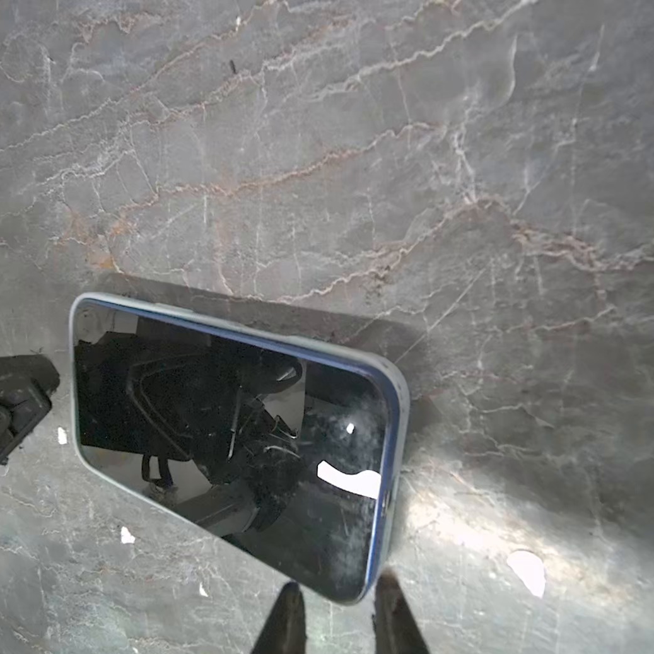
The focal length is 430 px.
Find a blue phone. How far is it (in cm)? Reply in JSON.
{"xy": [248, 427], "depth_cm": 14.6}
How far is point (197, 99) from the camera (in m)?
0.150
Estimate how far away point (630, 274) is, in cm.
10.1
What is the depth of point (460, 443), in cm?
12.5
